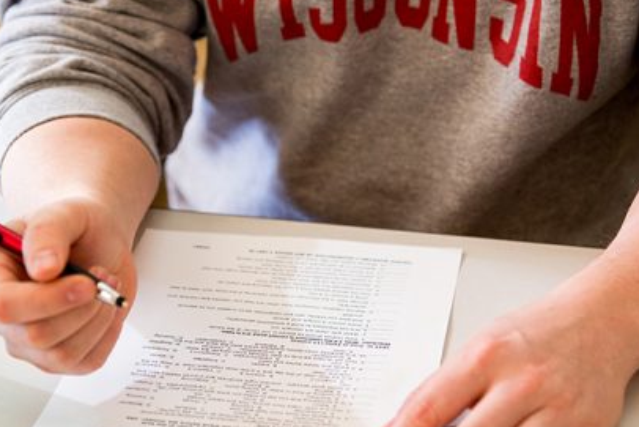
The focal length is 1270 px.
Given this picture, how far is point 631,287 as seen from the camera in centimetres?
78

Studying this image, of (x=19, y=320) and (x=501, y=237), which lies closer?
(x=19, y=320)

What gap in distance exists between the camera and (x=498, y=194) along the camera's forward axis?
110 centimetres

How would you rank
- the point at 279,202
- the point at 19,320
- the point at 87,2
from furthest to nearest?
the point at 279,202 → the point at 87,2 → the point at 19,320

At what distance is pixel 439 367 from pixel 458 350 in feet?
0.13

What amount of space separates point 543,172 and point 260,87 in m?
0.26

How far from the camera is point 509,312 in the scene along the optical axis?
0.78m

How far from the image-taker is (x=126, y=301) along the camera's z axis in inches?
28.2

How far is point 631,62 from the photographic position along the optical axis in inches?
39.8

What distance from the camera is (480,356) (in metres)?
0.71

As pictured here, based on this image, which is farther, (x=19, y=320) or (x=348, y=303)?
(x=348, y=303)

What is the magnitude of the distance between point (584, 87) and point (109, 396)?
46cm

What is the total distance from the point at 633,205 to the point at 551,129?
0.55ft

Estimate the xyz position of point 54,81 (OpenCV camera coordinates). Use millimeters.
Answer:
(-194, -97, 922)

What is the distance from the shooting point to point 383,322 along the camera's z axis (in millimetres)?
802

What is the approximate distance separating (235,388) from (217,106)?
45 centimetres

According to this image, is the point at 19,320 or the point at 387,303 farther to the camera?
the point at 387,303

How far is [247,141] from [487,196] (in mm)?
223

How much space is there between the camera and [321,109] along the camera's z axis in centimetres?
107

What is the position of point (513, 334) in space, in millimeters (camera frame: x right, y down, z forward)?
(111, 69, 727)

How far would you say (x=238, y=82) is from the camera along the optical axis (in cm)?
109

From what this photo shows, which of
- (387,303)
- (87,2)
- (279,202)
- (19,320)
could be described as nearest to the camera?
(19,320)

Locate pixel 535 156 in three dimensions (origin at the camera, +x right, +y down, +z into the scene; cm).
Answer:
(18, -5, 107)
